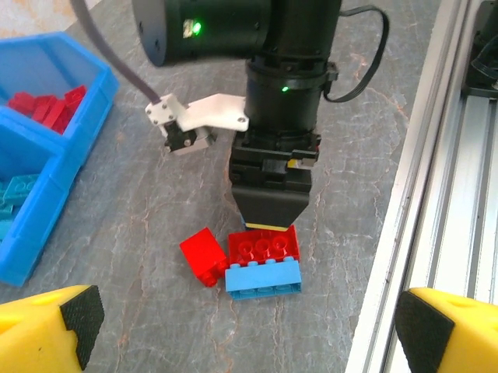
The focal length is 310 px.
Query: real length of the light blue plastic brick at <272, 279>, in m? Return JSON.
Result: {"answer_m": 0.063}
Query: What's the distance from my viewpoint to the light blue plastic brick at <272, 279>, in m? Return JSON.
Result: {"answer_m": 0.254}
